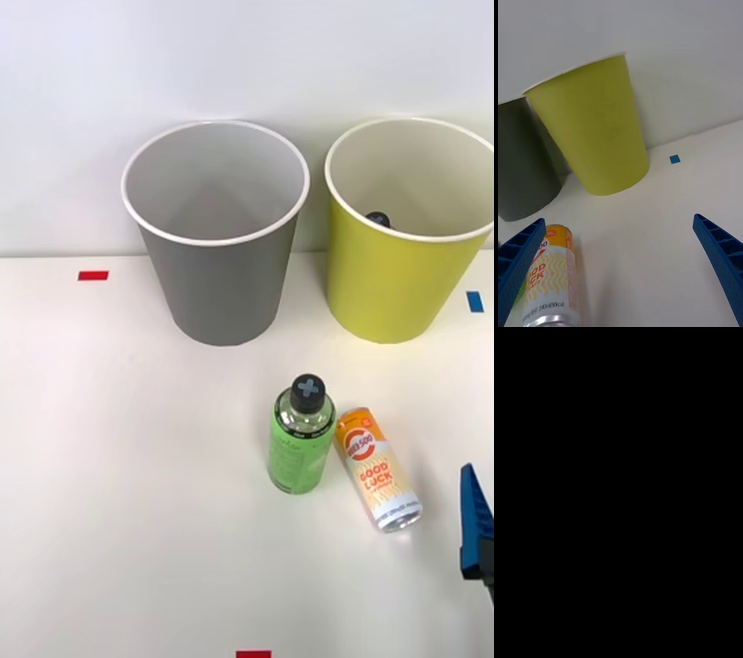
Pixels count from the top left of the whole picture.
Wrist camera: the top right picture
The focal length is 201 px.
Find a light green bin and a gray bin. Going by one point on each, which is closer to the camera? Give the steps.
Light green bin: pixel (595, 128), depth: about 33.6 cm
Gray bin: pixel (521, 161), depth: about 40.3 cm
Depths: 33.6 < 40.3
Answer: light green bin
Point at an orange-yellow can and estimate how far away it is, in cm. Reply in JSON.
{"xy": [552, 279], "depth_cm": 19.3}
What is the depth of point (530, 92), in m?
0.321
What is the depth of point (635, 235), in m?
0.278
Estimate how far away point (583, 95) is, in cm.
30.8
